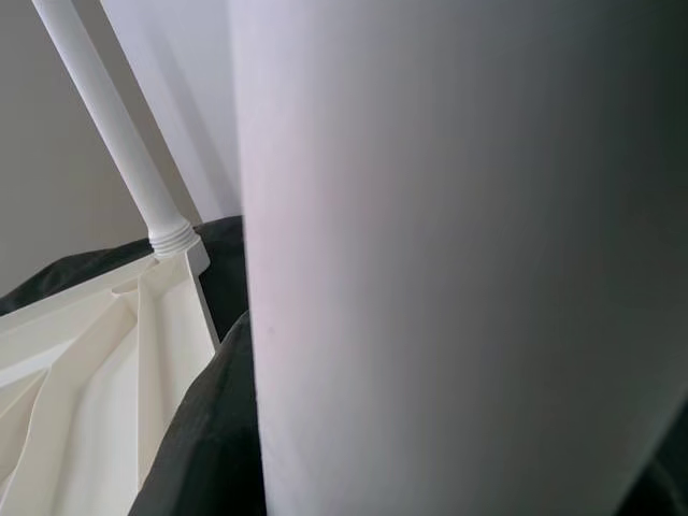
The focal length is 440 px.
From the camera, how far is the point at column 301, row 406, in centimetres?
6.2
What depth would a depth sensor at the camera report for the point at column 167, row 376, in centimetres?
26.5
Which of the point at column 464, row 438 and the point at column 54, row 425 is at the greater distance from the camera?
point at column 54, row 425
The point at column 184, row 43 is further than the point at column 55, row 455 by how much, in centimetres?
26.1
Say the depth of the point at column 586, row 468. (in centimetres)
5.9
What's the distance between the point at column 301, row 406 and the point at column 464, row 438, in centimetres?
2.3
